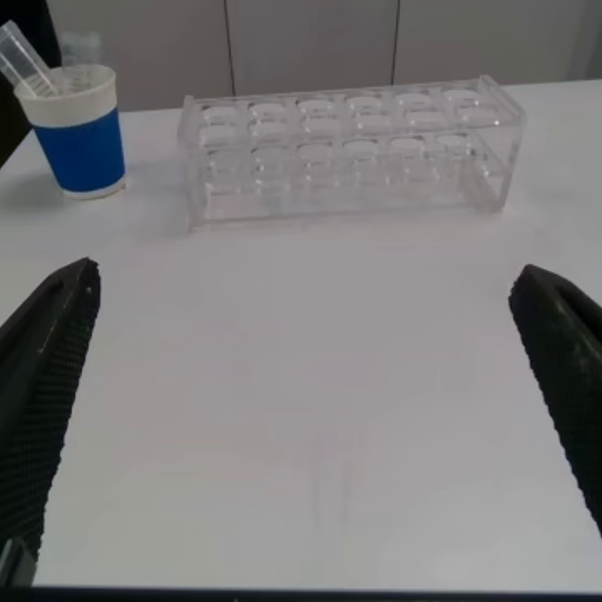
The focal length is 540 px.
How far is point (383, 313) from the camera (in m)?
0.328
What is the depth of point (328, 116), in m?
0.398
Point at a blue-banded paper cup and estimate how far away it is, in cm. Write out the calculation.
Position in the image: (72, 119)
Edges: (68, 94), (95, 197)
Span in the image = sqrt((95 - 68)**2 + (197 - 94)**2) = 106 px
Real span ~ 8.8 cm
Depth = focal length * real span / span in the image = 540 * 8.8 / 106 = 44.8 cm
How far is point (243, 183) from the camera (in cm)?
40.0
